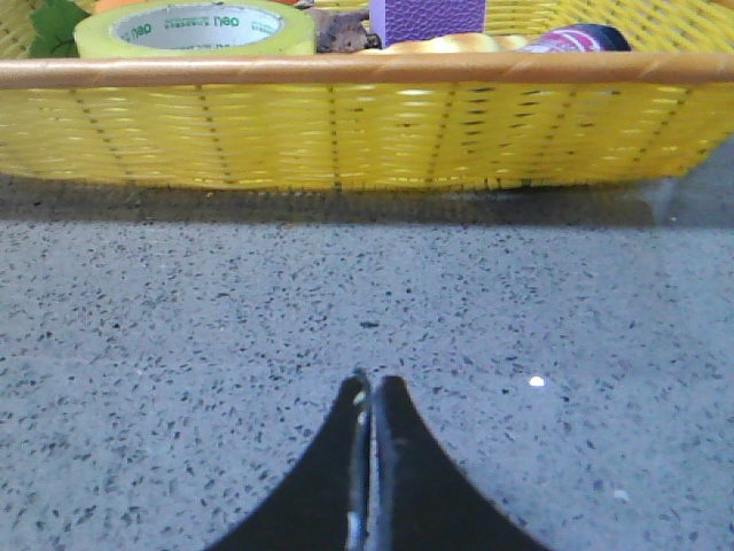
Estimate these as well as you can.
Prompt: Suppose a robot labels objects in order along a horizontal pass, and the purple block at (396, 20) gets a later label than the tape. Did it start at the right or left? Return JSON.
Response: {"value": "left"}

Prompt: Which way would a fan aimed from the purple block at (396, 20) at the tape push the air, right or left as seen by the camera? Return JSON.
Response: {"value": "left"}

